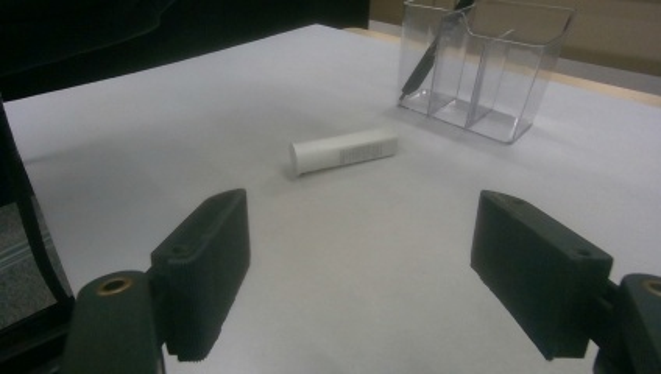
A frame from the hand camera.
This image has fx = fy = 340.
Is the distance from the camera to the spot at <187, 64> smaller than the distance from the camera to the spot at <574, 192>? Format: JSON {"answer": false}
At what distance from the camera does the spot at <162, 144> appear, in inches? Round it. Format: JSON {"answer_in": 13}
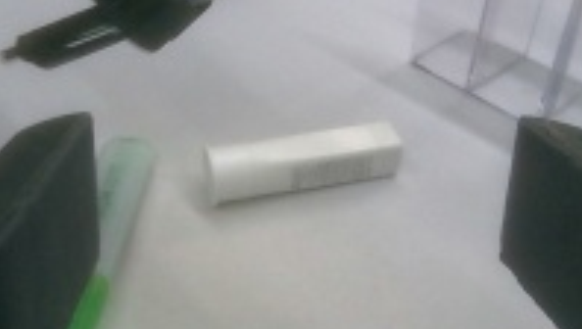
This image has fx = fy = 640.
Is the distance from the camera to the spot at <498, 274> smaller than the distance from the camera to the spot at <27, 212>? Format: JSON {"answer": false}
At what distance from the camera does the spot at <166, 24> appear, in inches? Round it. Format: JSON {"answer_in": 8}
